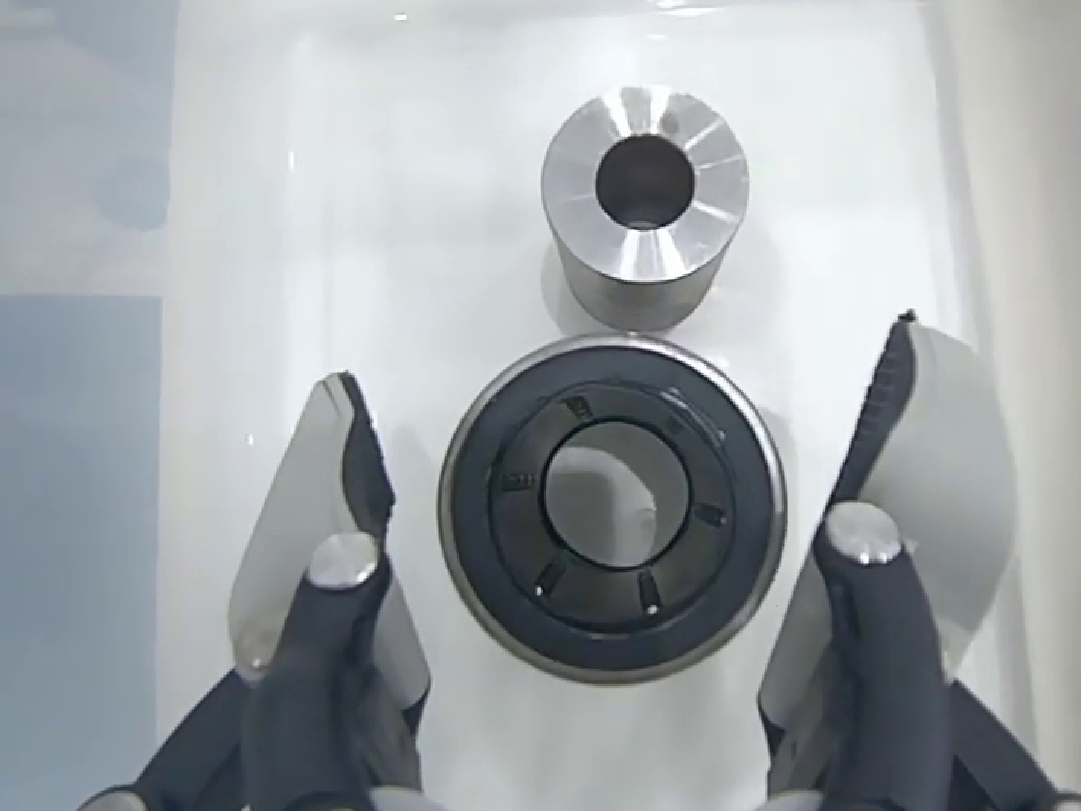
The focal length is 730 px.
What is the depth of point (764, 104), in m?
0.188
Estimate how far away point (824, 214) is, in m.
0.184
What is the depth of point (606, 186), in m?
0.134
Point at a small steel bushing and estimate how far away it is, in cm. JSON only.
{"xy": [642, 206], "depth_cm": 13.3}
